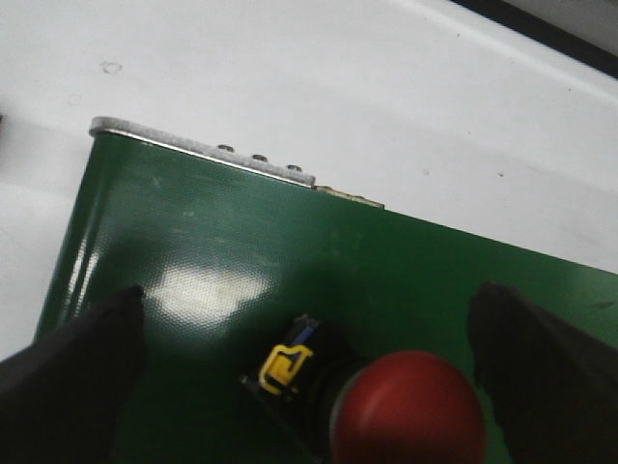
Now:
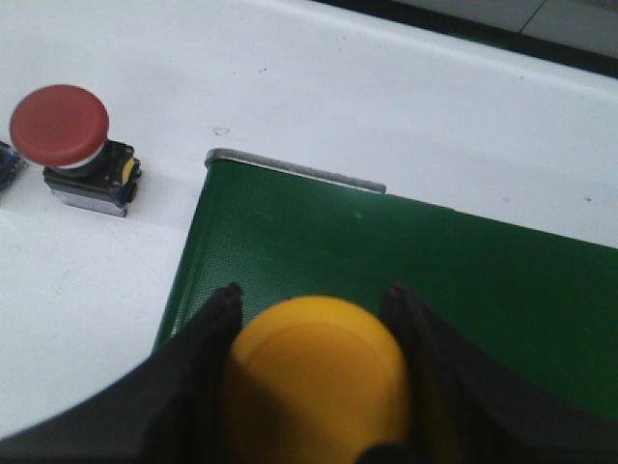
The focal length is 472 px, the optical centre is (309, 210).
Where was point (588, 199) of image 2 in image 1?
[501, 175]
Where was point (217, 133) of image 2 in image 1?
[106, 70]
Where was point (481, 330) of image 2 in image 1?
[401, 338]
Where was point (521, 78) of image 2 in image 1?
[457, 35]
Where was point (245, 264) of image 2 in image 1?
[144, 273]
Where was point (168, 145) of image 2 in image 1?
[38, 82]
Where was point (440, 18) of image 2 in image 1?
out of view
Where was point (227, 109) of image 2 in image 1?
[119, 39]
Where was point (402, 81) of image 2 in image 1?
[333, 25]
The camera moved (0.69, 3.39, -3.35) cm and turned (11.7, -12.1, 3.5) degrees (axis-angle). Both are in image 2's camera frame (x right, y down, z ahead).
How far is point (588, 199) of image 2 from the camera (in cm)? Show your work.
Match in image 1: (501, 175)
Lens distortion: small
Corrected for the turn = (501, 175) rotated by (-11.7, 12.1, -3.5) degrees = (631, 257)
Shift in y = 257 - 199 = 58 px
Pixels from centre = 257 - 210 = 47 px
Depth = (focal length · move down - pixels from centre · move ahead) / shift = (472 · 3.39 - 47 · (-3.35)) / 58 = (1600.08 - (-157.45)) / 58 = 1757.53 / 58 = 30.3 cm
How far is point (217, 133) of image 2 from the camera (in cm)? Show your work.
Match in image 1: (106, 70)
Lens distortion: small
Corrected for the turn = (106, 70) rotated by (-11.7, 12.1, -3.5) degrees = (216, 184)
Shift in y = 184 - 133 = 51 px
Pixels from centre = 184 - 210 = -26 px
Depth = (focal length · move down - pixels from centre · move ahead) / shift = (472 · 3.39 - (-26) · (-3.35)) / 51 = (1600.08 - 87.1) / 51 = 1512.98 / 51 = 29.7 cm
